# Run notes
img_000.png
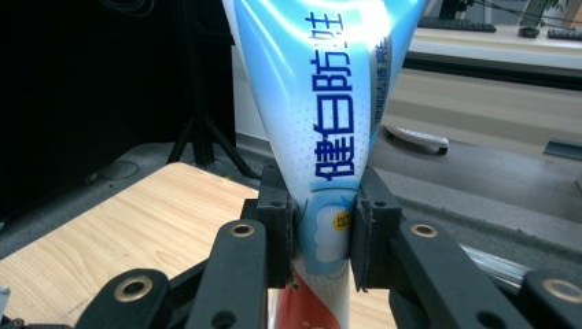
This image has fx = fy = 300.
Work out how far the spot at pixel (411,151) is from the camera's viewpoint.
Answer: Approximately 1.83 meters.
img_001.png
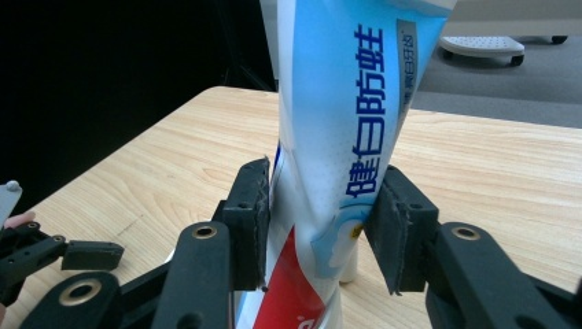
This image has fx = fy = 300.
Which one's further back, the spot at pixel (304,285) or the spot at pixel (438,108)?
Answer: The spot at pixel (438,108), I'd say.
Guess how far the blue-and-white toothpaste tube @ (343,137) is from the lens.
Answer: I'd estimate 0.07 meters.
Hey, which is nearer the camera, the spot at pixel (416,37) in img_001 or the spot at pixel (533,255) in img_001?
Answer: Going with the spot at pixel (416,37) in img_001.
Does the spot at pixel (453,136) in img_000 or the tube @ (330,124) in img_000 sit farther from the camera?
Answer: I think the spot at pixel (453,136) in img_000.
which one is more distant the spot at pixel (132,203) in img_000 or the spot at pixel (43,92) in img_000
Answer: Probably the spot at pixel (43,92) in img_000.
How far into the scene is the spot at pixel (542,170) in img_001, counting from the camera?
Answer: 0.25 meters or so.
